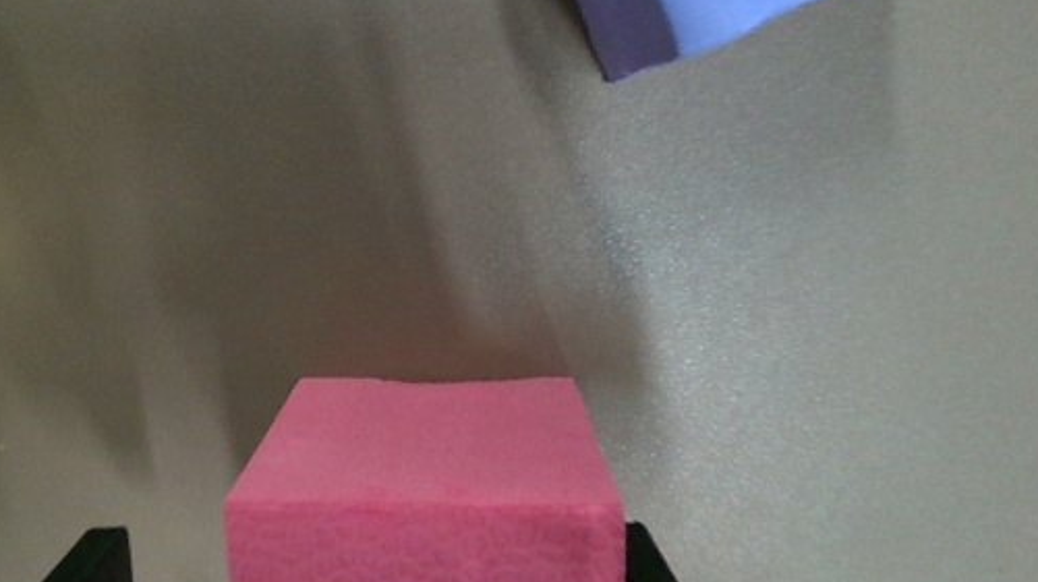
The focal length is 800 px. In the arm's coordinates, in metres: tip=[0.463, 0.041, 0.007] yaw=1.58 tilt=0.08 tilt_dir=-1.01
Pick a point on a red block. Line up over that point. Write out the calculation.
Red block: at (429, 554)
Spot straight below the gripper: (371, 535)
Error right in the image ≈ 0.015 m
Error up in the image ≈ 0.020 m (measured in the arm's xy plane; from this camera angle, the point appears below the landing spot)
Image right, in the arm's axes = (cos(yaw), sin(yaw)) = (cos(1.58), sin(1.58)) = (-0.009, 1.000)
Image up, in the arm's axes = (-sin(yaw), cos(yaw)) = (-1.000, -0.009)
Move = error right × image right + error up × image up = 0.015 × (-0.009, 1.000) + 0.020 × (-1.000, -0.009) = (-0.020, 0.015) m
Target = tip + move = (0.463, 0.041) + (-0.020, 0.015) = (0.443, 0.056) m
Distance to move = √((-0.020)² + 0.015²) = 0.025 m
Already lined up (within 0.02 m)? 0.025 ≥ 0.02, so no
